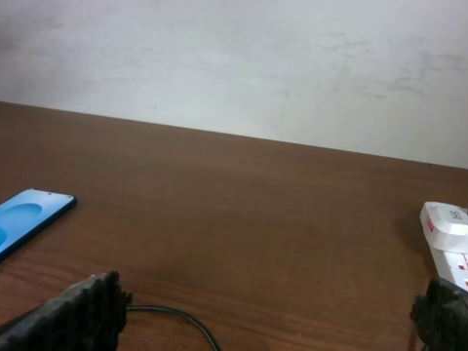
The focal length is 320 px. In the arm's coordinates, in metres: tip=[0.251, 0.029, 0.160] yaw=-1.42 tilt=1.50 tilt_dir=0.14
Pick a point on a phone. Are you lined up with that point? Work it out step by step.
Phone: pixel (8, 225)
Spot straight below the gripper: below the image
Offset right in the image ≈ -0.287 m
Offset up in the image ≈ 0.212 m
Image right, in the arm's axes = (cos(yaw), sin(yaw)) = (cos(-1.42), sin(-1.42)) = (0.150, -0.989)
Image up, in the arm's axes = (-sin(yaw), cos(yaw)) = (0.989, 0.150)
Move = offset right × image right + offset up × image up = -0.287 × (0.150, -0.989) + 0.212 × (0.989, 0.150) = (0.167, 0.316) m
Goal = tip + move = (0.251, 0.029) + (0.167, 0.316) = (0.418, 0.345) m
Distance to move = √(0.167² + 0.316²) = 0.357 m
Lined up (within 0.02 m)? 0.357 ≥ 0.02, so no
